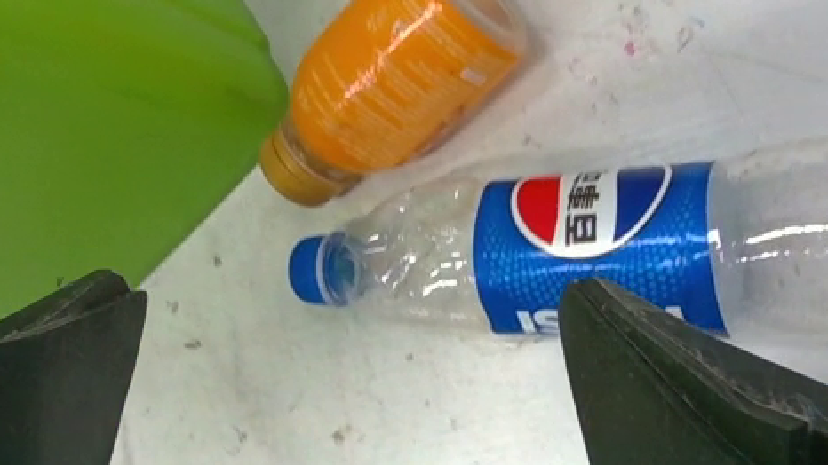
If the Pepsi bottle at [814, 236] is dragged toward the orange bottle at [421, 45], which side of the Pepsi bottle at [814, 236] trails, left or right?
Answer:
right
Suppose the robot wants the Pepsi bottle at [814, 236] to leave its view as fast as possible. Should it rotate the camera right or left?
Answer:
left
